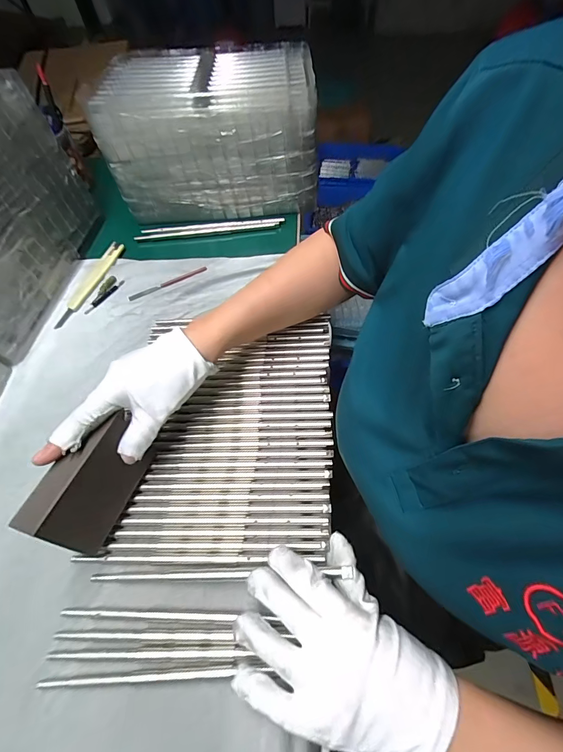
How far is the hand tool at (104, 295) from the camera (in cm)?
47.9
